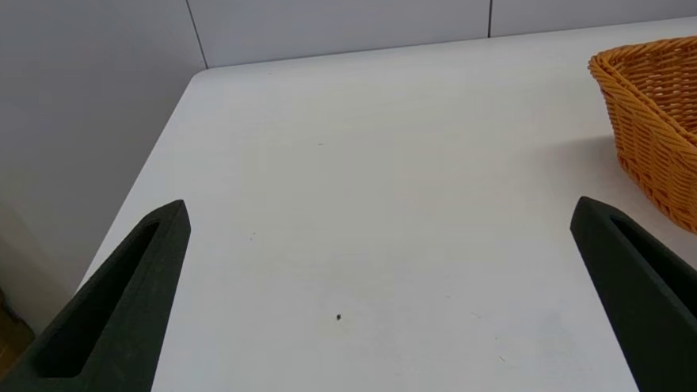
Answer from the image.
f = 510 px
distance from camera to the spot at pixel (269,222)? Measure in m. 0.453 m
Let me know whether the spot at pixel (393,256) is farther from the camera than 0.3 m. yes
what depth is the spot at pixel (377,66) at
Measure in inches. 26.4 in
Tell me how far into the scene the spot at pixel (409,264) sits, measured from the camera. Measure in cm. 39.5 cm
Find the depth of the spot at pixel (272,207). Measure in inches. 18.5 in
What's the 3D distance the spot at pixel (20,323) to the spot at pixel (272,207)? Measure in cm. 97.8 cm
